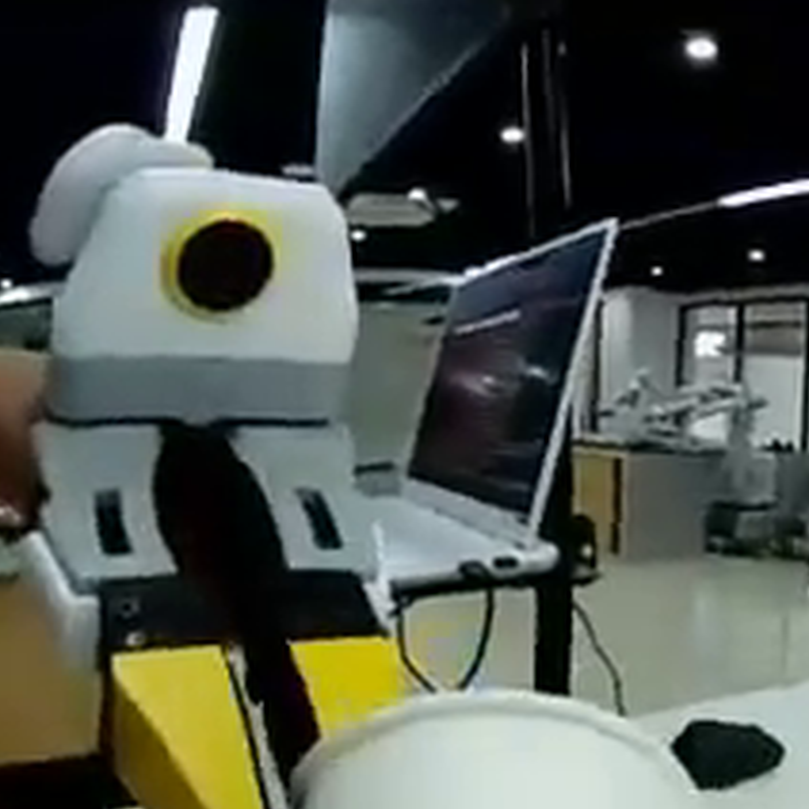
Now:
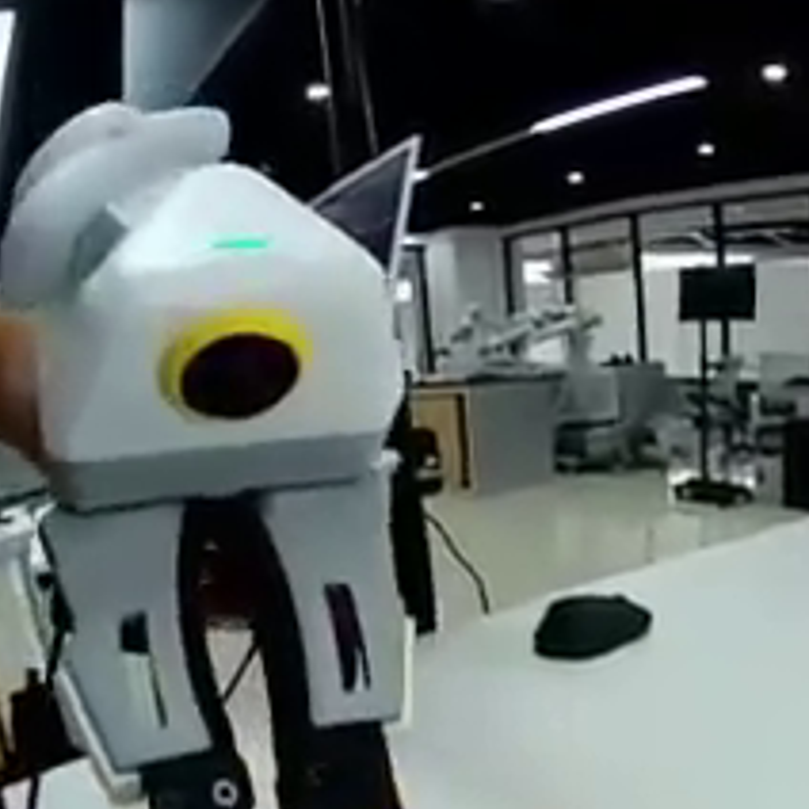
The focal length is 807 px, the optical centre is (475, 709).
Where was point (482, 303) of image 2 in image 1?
[652, 369]
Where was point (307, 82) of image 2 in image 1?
[504, 123]
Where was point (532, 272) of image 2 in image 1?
[704, 345]
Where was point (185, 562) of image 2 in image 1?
moved
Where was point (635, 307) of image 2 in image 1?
[802, 395]
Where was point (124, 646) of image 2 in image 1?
moved
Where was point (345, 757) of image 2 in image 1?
moved
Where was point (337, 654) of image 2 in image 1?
moved
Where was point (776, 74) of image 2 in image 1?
out of view
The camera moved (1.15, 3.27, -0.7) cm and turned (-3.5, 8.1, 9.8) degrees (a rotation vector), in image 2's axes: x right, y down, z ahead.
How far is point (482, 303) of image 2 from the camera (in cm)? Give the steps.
Match in image 1: (652, 369)
Lens distortion: too large to triangulate
Depth by eye ≈ 538.4 cm
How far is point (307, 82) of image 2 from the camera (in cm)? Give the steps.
Match in image 1: (504, 123)
Lens distortion: too large to triangulate
Depth by eye ≈ 331.3 cm
